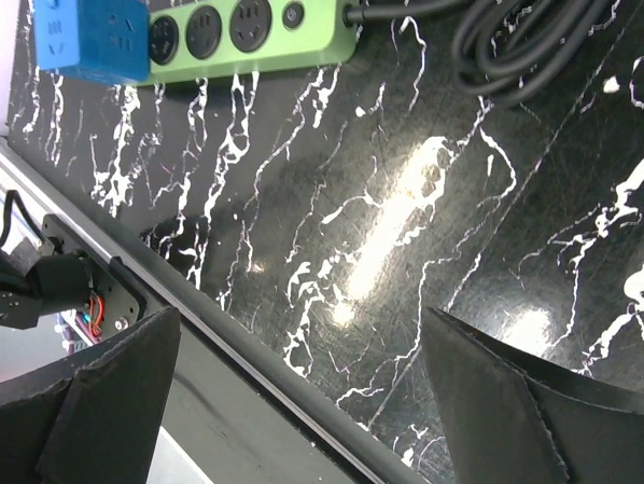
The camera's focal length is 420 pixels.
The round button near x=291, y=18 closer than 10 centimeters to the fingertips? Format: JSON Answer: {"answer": false}
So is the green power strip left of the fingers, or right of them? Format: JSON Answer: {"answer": "left"}
